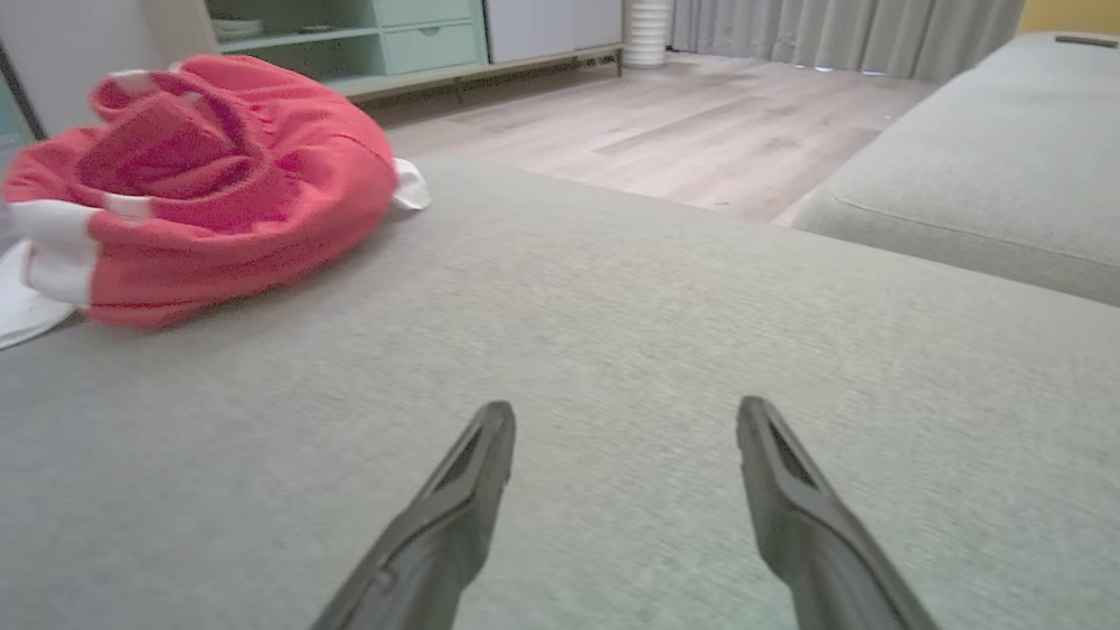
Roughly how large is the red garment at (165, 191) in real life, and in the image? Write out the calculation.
True size: about 17.9 cm
Opposite edges: (28, 239), (372, 119)
Size in the image = sqrt((372 - 28)^2 + (239 - 119)^2) = 364 px
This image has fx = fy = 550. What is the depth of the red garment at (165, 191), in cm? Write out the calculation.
Distance from the camera = focal length * true size / size in the image = 550 * 17.9 / 364 = 27.0 cm
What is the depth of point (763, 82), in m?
2.95
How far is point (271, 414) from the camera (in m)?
0.22
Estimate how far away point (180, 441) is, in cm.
21.2
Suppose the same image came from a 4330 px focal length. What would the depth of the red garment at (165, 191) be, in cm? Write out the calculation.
Distance from the camera = focal length * true size / size in the image = 4330 * 17.9 / 364 = 212.9 cm
